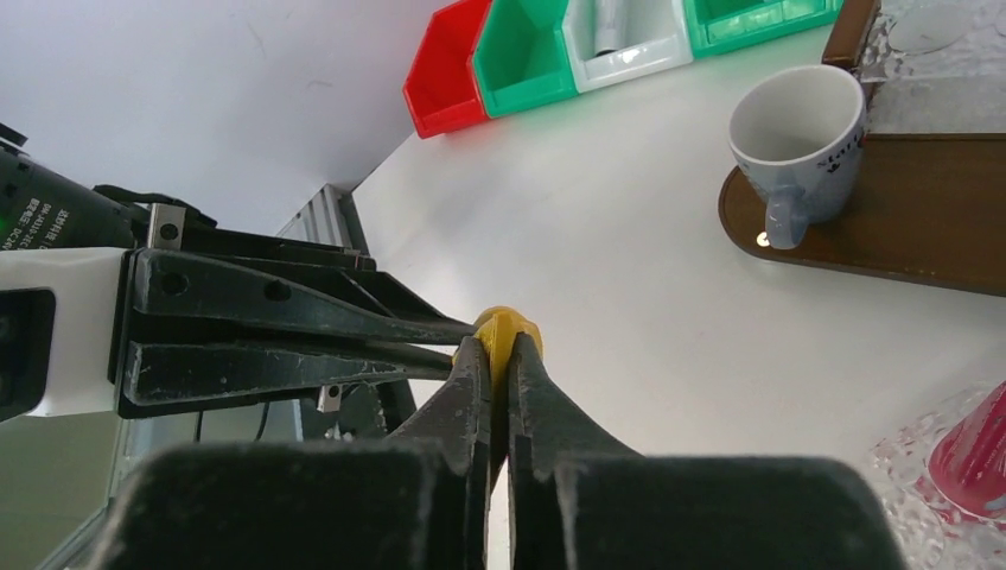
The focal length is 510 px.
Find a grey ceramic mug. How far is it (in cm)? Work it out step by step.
Position in the image: (797, 121)
Endpoints: (778, 74), (835, 215)
Span in pixels = √((835 - 778)² + (215 - 74)²) = 152 px
Real span ≈ 9.5 cm
Distance from the camera = focal length · real span / span in pixels = 510 · 9.5 / 152 = 31.9 cm
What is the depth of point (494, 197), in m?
0.583
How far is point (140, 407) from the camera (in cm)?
17.7
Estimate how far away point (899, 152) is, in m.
0.329
